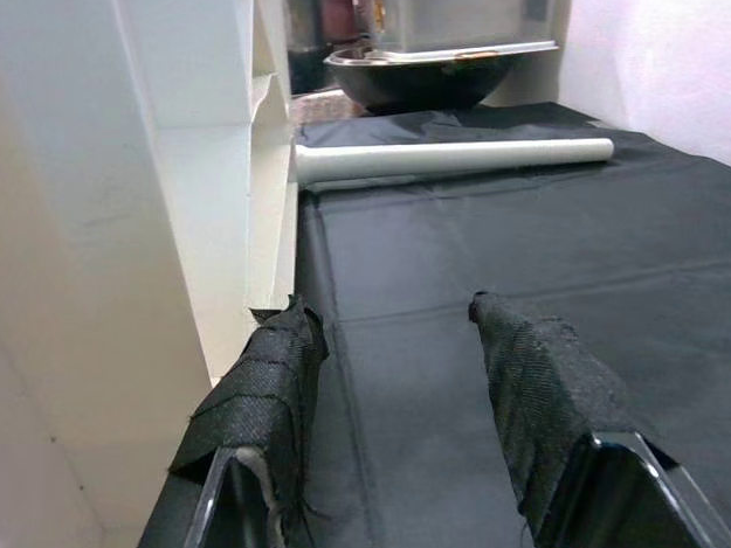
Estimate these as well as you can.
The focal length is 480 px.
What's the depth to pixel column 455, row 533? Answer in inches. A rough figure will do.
Approx. 8 inches
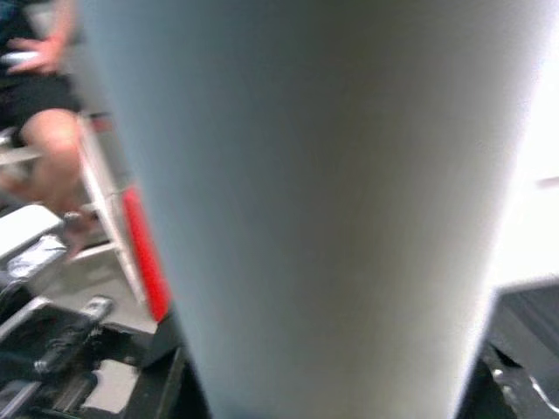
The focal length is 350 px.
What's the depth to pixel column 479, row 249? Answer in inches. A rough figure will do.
Approx. 2 inches
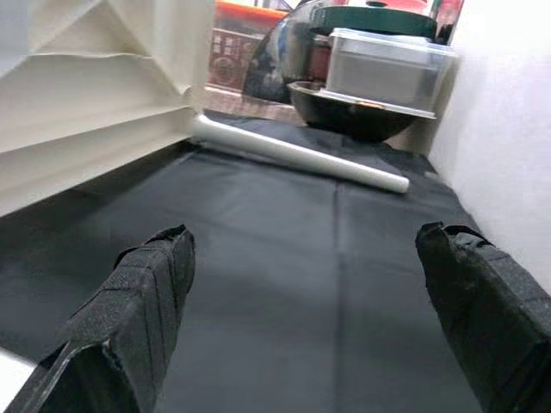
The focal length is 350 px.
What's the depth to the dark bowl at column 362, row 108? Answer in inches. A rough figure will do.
Approx. 33 inches
